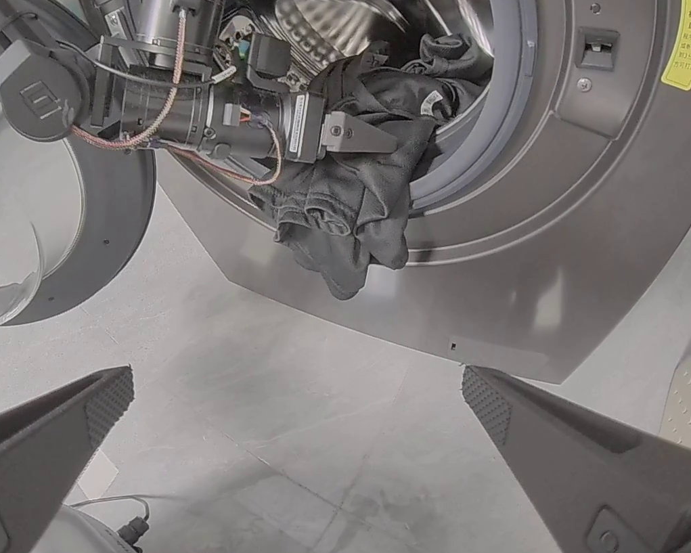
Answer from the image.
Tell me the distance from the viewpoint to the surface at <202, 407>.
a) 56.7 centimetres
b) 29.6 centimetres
a
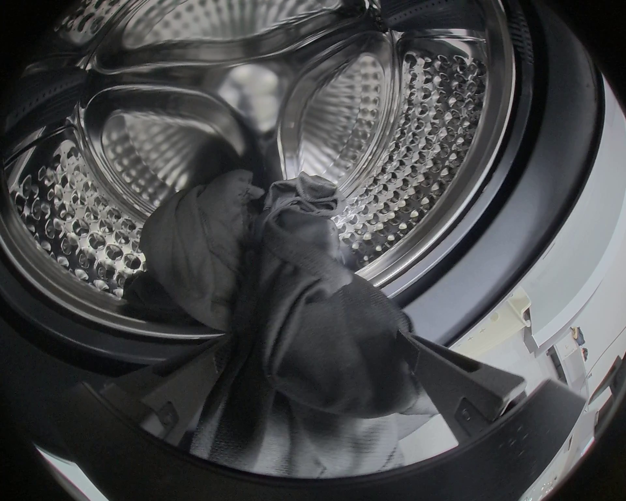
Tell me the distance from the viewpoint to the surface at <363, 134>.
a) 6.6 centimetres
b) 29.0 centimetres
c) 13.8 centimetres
b
